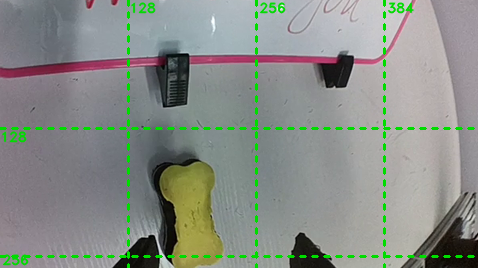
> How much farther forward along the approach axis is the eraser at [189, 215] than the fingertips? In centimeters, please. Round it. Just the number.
5
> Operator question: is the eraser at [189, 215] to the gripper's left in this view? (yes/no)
Yes.
